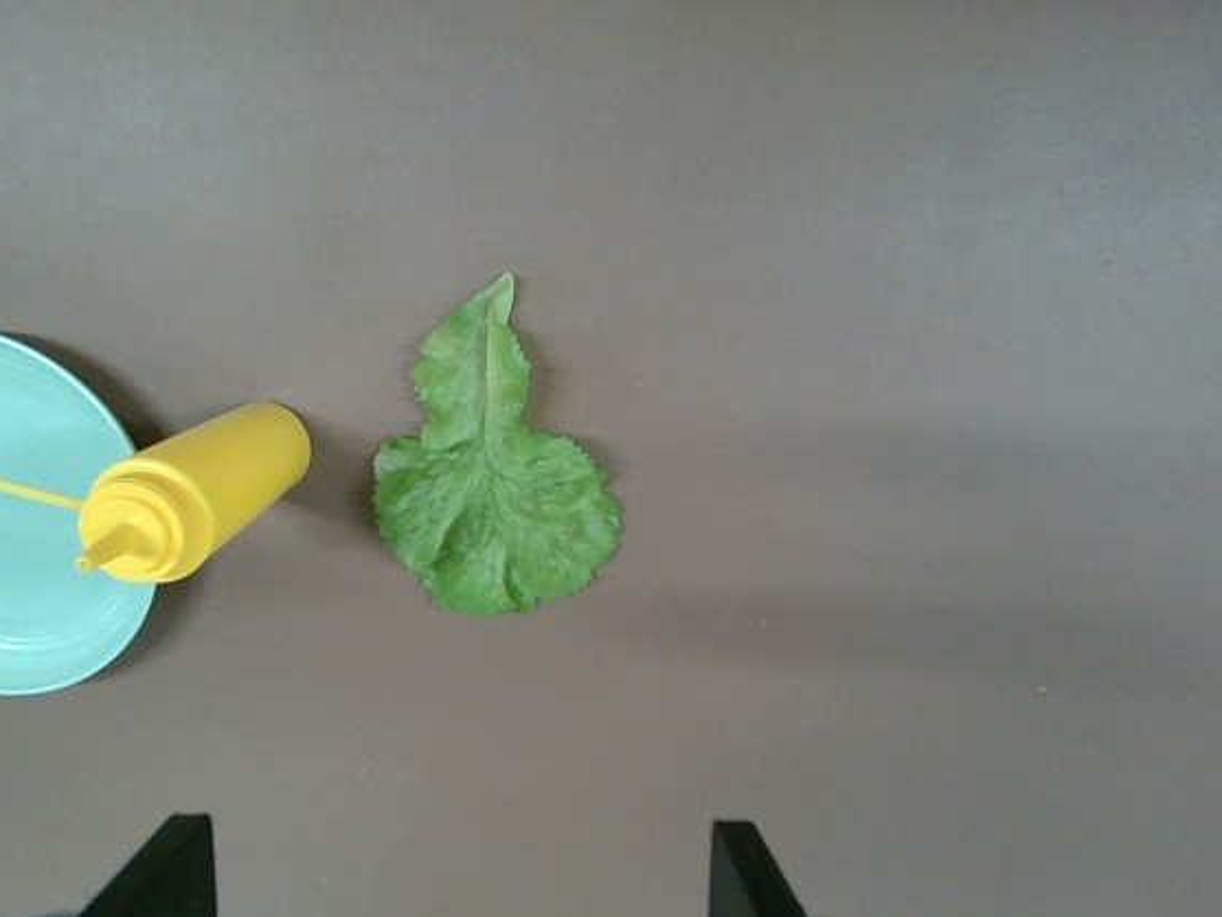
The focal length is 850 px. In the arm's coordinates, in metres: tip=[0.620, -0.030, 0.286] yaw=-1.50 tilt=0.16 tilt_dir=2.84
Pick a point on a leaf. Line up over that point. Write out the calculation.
Leaf: pixel (492, 505)
Spot straight below the gripper: (530, 504)
Offset right in the image ≈ -0.020 m
Offset up in the image ≈ -0.001 m
Image right, in the arm's axes = (cos(yaw), sin(yaw)) = (cos(-1.50), sin(-1.50)) = (0.071, -0.997)
Image up, in the arm's axes = (-sin(yaw), cos(yaw)) = (0.997, 0.071)
Move = offset right * image right + offset up * image up = -0.020 * (0.071, -0.997) + (-0.001) * (0.997, 0.071) = (-0.002, 0.020) m
Target = tip + move = (0.620, -0.030) + (-0.002, 0.020) = (0.618, -0.010) m
Length of the move = sqrt((-0.002)^2 + 0.020^2) = 0.02010 m
Already lined up (within 0.02 m)? 0.02010 >= 0.02, so no
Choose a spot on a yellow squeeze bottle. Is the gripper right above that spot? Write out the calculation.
Yellow squeeze bottle: pixel (165, 505)
Spot straight below the gripper: (530, 504)
Offset right in the image ≈ -0.122 m
Offset up in the image ≈ 0.033 m
Image right, in the arm's axes = (cos(yaw), sin(yaw)) = (cos(-1.50), sin(-1.50)) = (0.071, -0.997)
Image up, in the arm's axes = (-sin(yaw), cos(yaw)) = (0.997, 0.071)
Move = offset right * image right + offset up * image up = -0.122 * (0.071, -0.997) + 0.033 * (0.997, 0.071) = (0.024, 0.124) m
Target = tip + move = (0.620, -0.030) + (0.024, 0.124) = (0.644, 0.094) m
Length of the move = sqrt(0.024^2 + 0.124^2) = 0.126 m
Lined up (within 0.02 m)? 0.126 >= 0.02, so no
